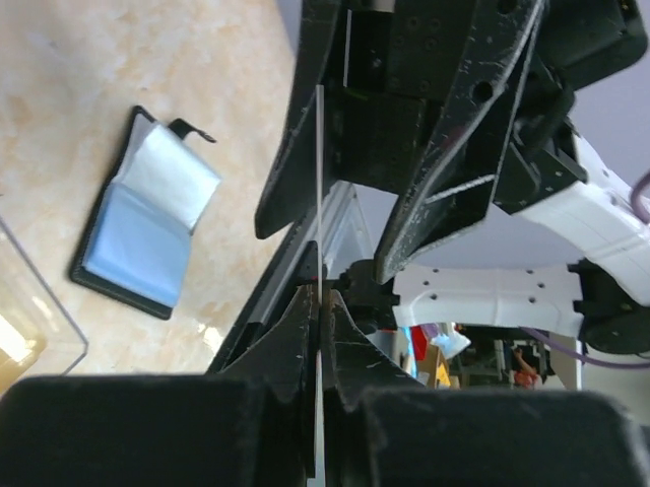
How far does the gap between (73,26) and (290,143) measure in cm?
24.4

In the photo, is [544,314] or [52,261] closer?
[52,261]

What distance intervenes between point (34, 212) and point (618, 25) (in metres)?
0.358

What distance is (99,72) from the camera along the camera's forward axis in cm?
33.6

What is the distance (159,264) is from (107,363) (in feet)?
0.288

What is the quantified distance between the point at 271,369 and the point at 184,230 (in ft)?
1.147

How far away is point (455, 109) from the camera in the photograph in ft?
0.548

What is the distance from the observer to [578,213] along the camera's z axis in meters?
0.330

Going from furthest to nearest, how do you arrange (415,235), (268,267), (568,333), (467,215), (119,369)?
1. (268,267)
2. (568,333)
3. (119,369)
4. (467,215)
5. (415,235)

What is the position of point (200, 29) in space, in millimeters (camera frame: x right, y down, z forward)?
(-130, -223, 453)

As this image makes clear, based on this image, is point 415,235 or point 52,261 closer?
point 415,235

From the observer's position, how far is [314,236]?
0.676 m

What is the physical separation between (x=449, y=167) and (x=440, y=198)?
0.51 inches

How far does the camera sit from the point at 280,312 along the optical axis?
56.6cm

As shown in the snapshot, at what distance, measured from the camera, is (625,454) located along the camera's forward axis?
0.101 feet

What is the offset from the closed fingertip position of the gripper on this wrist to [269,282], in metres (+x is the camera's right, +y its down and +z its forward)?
(-0.068, 0.030, 0.409)

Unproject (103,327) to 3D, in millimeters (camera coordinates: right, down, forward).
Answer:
(-169, 64, 330)

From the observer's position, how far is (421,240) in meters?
0.185

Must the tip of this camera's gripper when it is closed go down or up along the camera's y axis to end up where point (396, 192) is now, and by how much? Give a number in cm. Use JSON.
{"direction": "up", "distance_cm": 4.7}

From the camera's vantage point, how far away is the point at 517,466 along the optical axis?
0.030 metres

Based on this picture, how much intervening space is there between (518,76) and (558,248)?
0.677 metres

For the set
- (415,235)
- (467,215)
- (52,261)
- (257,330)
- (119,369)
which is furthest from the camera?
(257,330)

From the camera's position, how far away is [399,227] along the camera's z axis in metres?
0.161

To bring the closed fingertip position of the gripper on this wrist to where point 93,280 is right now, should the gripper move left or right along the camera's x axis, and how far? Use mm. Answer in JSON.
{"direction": "left", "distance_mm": 166}

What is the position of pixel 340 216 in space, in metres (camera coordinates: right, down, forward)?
(0.027, -0.048, 0.777)

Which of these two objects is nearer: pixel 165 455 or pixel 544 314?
pixel 165 455

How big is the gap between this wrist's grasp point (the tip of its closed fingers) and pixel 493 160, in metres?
0.104
